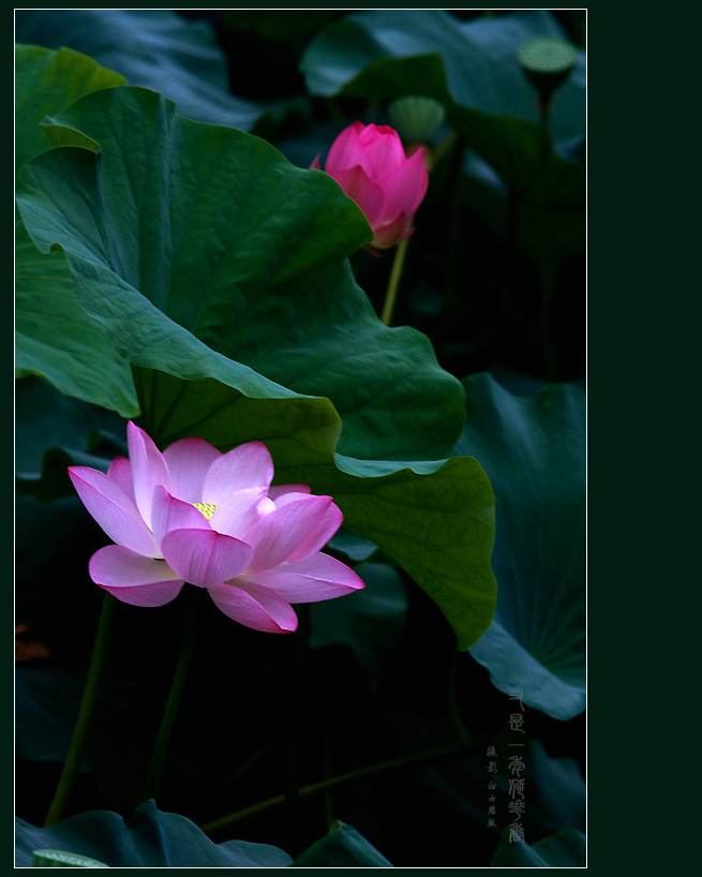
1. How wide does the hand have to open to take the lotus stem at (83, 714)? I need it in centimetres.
1.1 centimeters
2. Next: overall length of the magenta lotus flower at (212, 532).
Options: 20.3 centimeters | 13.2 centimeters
20.3 centimeters
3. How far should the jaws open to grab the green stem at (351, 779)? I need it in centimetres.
0.9 centimeters
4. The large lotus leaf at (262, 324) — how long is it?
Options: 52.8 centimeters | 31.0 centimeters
52.8 centimeters
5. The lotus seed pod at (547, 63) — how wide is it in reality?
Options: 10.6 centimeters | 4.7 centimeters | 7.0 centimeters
7.0 centimeters
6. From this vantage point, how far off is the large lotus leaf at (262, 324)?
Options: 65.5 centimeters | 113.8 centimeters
113.8 centimeters
